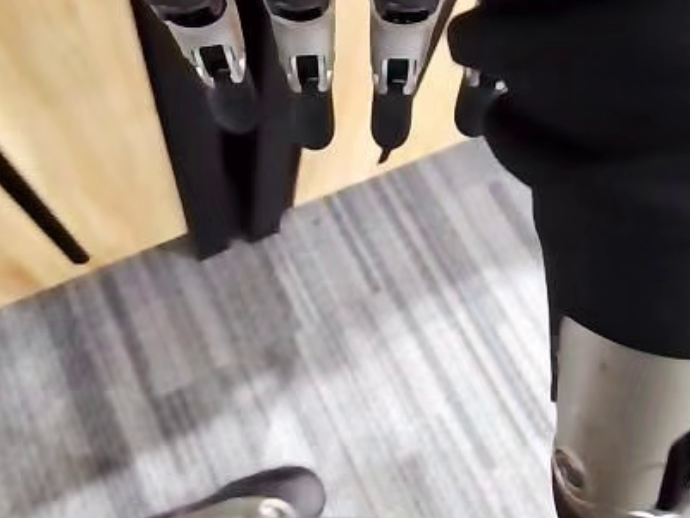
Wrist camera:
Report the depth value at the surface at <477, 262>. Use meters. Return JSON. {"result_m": 0.731}
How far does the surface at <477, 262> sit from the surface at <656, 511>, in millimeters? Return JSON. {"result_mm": 658}
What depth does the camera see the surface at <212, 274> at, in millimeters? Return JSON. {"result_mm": 679}
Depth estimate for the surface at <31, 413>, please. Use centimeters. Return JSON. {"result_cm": 58.9}
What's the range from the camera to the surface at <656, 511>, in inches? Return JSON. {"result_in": 3.5}
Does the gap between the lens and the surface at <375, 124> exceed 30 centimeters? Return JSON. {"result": false}
